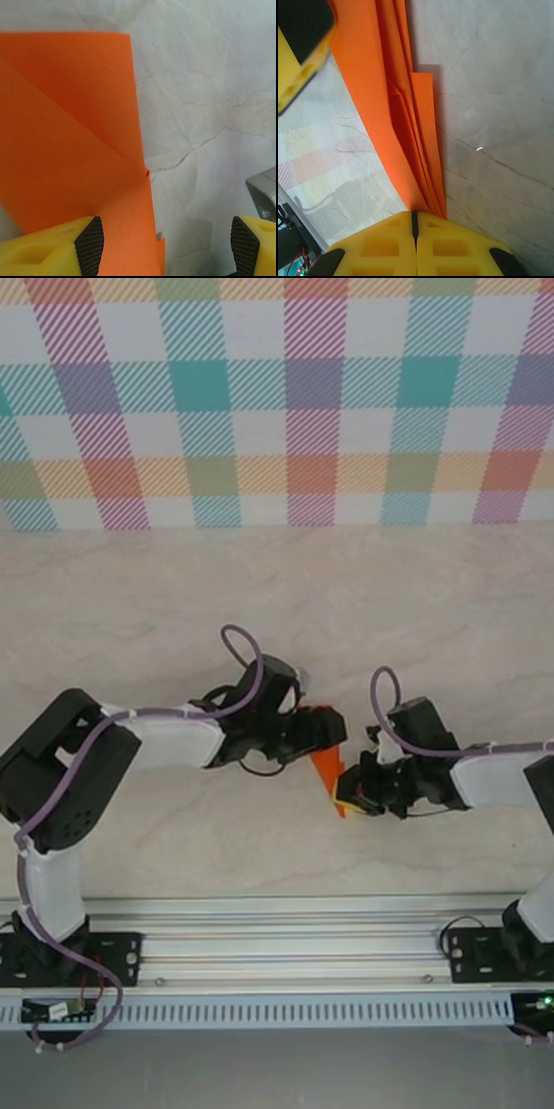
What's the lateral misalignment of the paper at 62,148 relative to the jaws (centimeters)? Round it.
Roughly 4 centimetres to the left.

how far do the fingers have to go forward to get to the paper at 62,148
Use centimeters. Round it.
I'd say 1 centimetre.

